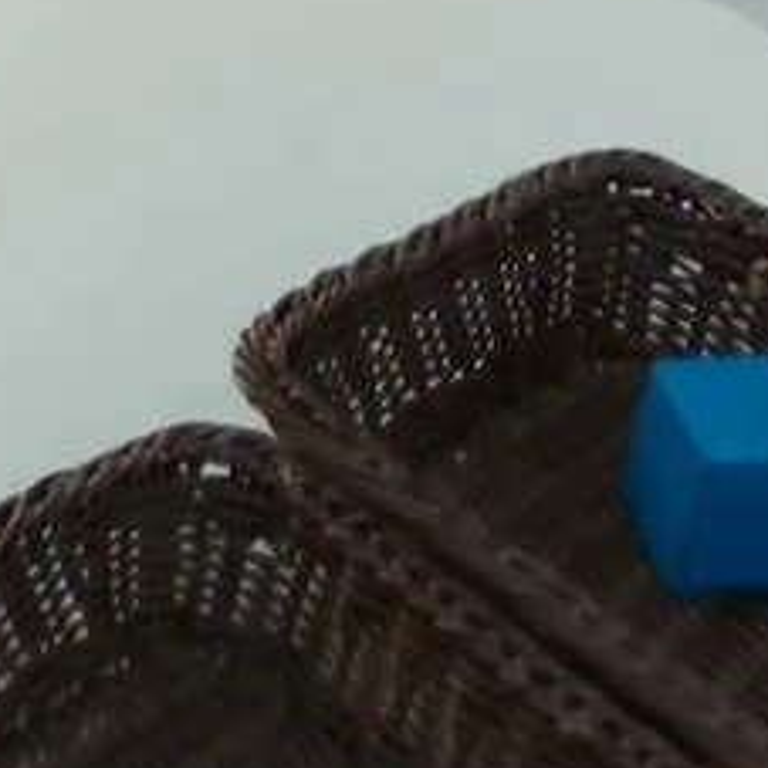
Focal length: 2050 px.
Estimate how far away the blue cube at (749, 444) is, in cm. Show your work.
Real size ≈ 6.8 cm
Endpoints: (749, 356), (749, 586)
Apparent size = 586 - 356 = 230 px
Distance = focal length × real size / apparent size = 2050 × 6.8 / 230 = 60.6 cm
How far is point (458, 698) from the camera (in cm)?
55.1
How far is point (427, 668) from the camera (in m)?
0.558
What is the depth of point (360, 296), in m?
0.636
